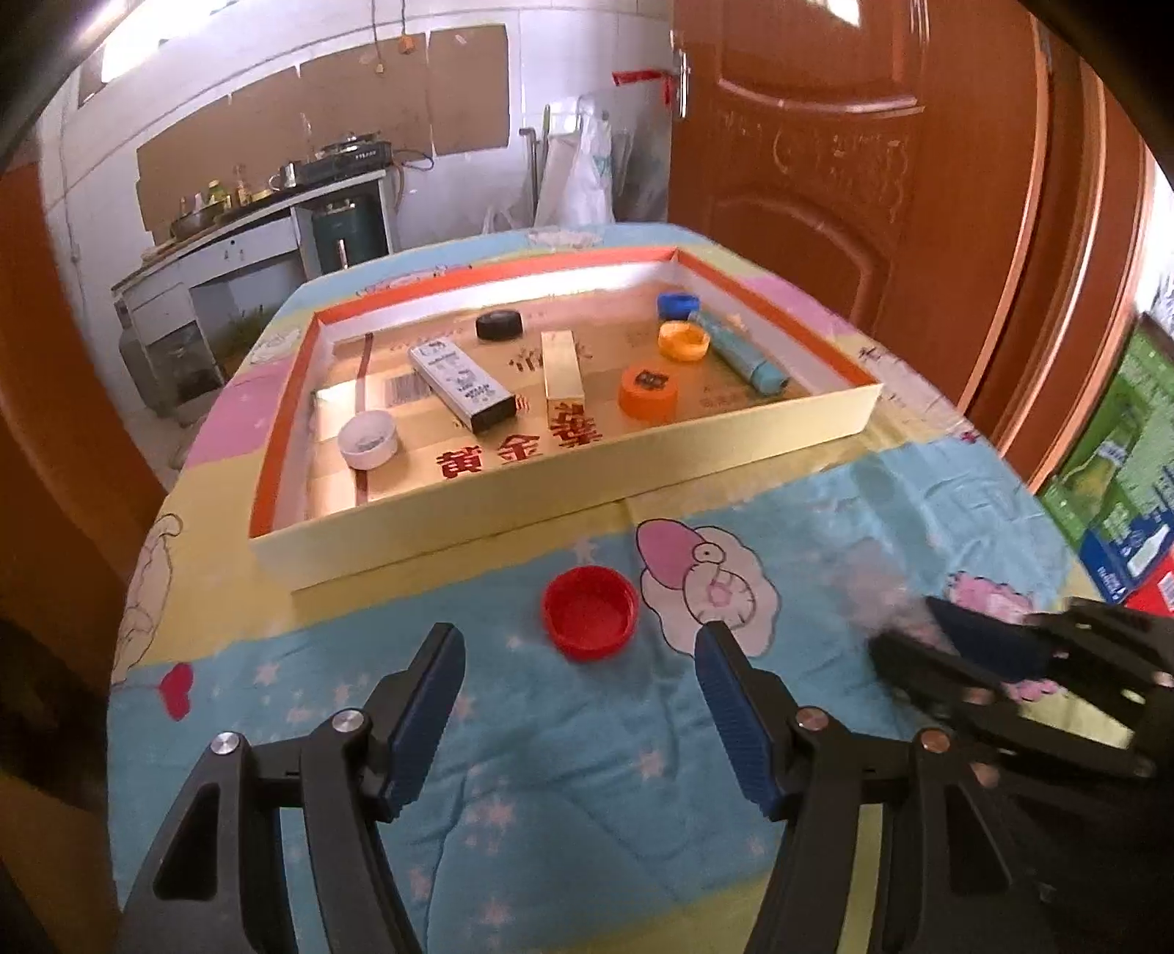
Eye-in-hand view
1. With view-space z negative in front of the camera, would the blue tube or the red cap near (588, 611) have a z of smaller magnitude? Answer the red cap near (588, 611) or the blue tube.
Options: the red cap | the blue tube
the red cap
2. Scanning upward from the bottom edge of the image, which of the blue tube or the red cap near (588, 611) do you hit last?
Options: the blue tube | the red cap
the blue tube
